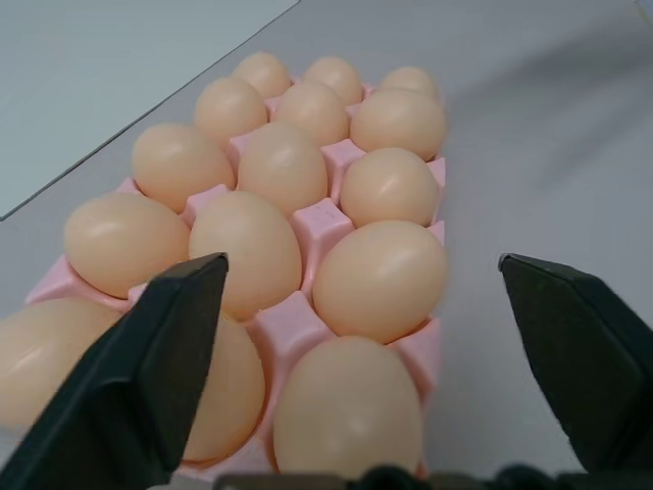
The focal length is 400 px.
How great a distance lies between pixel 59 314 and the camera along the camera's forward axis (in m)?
0.115

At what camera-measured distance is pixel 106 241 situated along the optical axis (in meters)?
0.133

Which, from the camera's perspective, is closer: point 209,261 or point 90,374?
point 90,374

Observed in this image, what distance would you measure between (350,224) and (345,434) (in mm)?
80

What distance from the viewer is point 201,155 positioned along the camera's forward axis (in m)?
0.170

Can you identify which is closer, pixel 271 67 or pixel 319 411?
pixel 319 411

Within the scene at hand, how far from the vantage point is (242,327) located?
0.404ft

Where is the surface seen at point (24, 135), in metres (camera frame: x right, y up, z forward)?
(-0.196, 0.073, 0.256)

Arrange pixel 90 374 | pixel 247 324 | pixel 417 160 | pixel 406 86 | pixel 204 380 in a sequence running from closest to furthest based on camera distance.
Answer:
pixel 90 374 → pixel 204 380 → pixel 247 324 → pixel 417 160 → pixel 406 86

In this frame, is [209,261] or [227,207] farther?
[227,207]

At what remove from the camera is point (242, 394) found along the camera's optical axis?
0.108 meters

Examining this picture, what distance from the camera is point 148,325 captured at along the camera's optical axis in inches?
2.58

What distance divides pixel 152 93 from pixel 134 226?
205 millimetres

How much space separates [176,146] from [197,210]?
0.033 meters

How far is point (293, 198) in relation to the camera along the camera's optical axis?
159mm

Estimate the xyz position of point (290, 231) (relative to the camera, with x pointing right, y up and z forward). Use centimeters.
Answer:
(-1.3, 0.6, 14.5)

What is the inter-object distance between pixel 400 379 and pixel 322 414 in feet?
0.072

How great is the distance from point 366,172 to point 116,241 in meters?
0.091

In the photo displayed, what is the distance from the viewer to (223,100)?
7.86 inches

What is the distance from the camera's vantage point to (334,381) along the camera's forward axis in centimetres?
10.1

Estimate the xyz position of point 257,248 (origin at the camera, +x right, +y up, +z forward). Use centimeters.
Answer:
(-2.2, -0.1, 13.1)

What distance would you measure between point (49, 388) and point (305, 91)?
16.0cm

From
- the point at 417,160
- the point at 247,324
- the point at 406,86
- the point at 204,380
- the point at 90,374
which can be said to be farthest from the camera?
the point at 406,86
